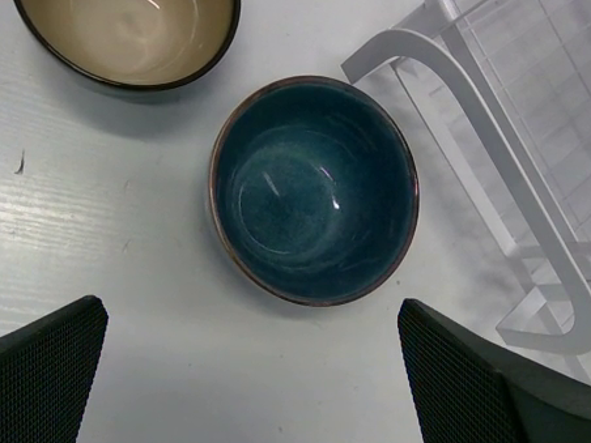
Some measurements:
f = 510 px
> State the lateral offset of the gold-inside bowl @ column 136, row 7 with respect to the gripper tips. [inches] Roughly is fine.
Looks like 3 in to the left.
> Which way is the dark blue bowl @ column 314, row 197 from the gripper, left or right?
Right, I think.
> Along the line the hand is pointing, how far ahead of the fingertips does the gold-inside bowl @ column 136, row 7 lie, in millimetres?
About 248 mm.
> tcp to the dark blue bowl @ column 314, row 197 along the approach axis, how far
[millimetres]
That'd be 182 mm.
